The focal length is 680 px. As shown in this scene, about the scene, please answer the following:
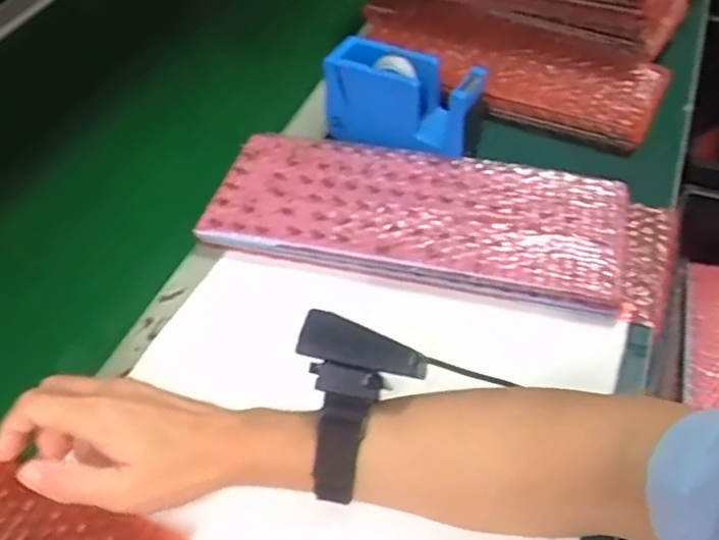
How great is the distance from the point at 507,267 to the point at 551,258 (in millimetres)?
32

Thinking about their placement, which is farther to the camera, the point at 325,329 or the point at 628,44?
the point at 628,44

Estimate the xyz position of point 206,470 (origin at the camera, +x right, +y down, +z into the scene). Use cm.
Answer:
(-8.2, 10.7, 36.2)

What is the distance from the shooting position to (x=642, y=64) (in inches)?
24.49

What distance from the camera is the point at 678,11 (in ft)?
2.161

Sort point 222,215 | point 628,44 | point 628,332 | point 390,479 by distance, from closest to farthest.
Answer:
point 390,479, point 628,332, point 222,215, point 628,44

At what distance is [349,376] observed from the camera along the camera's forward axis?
361 millimetres

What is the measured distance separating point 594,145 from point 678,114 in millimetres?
78

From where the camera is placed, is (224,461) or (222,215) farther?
(222,215)

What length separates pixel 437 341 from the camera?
523mm

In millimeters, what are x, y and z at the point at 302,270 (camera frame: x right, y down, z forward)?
(-43, 0, 516)

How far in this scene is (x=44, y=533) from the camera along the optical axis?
14.61 inches

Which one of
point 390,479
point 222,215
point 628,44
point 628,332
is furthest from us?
point 628,44

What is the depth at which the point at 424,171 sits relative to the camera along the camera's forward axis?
54.2cm

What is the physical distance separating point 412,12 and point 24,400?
536mm

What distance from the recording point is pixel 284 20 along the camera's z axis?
4.956 feet

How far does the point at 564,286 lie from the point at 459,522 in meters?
0.179

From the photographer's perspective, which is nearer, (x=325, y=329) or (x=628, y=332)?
(x=325, y=329)

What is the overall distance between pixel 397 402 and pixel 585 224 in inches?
8.31

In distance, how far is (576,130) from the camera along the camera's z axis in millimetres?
589

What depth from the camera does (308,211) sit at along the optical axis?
52.8 centimetres

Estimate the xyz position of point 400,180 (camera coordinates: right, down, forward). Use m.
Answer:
(0.033, -0.071, 0.542)

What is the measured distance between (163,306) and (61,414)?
15.2 centimetres
